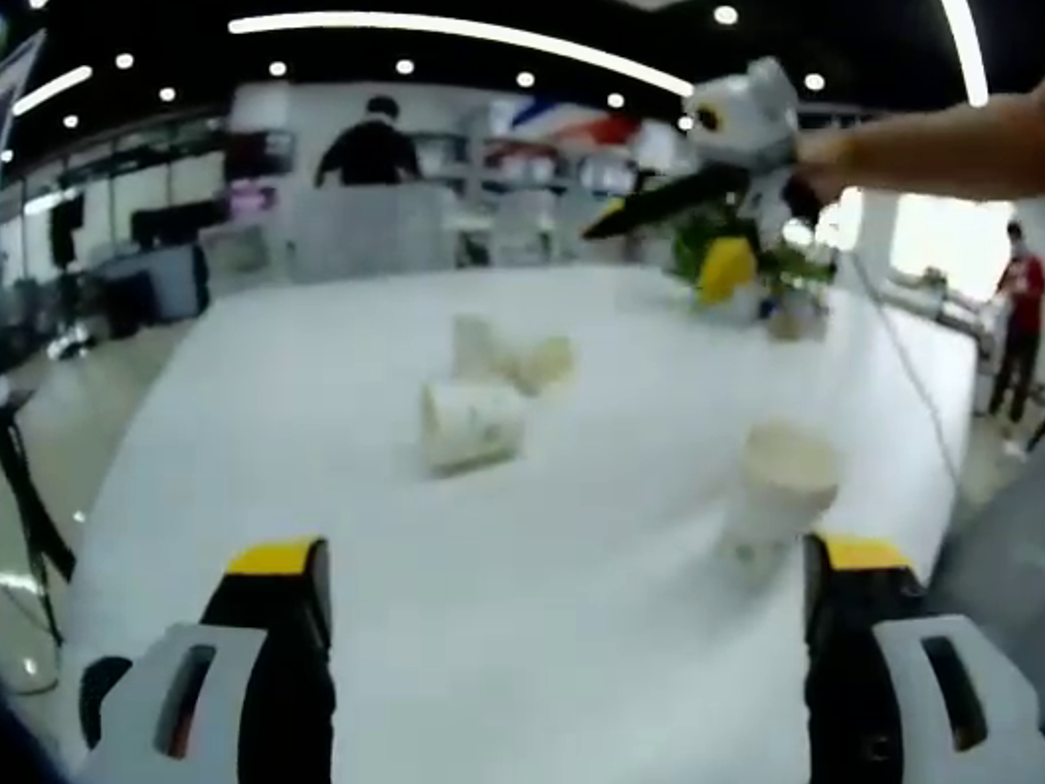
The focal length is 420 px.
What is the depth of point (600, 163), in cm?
583.8
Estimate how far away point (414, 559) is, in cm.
24.9
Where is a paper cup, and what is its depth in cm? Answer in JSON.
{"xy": [470, 418], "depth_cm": 33.1}
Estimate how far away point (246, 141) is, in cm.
193.3
